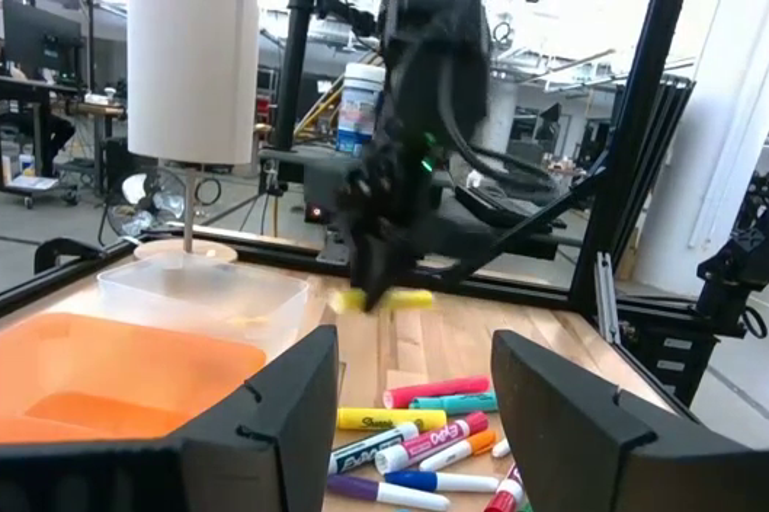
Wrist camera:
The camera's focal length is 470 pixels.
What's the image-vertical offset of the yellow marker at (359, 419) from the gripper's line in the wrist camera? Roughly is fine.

Should be 188 mm down.

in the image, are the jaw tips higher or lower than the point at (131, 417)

In the image, the jaw tips appear higher than the point at (131, 417).

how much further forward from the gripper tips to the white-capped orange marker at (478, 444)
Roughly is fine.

202 mm or so.

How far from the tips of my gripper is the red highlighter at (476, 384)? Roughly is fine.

Estimated at 362 mm.

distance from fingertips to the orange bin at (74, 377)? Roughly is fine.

About 386 mm straight-line.

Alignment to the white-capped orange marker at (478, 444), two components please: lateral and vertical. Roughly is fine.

Approximately 68 mm right and 201 mm down.

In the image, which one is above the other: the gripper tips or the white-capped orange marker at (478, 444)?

In the image, the gripper tips are above the white-capped orange marker at (478, 444).

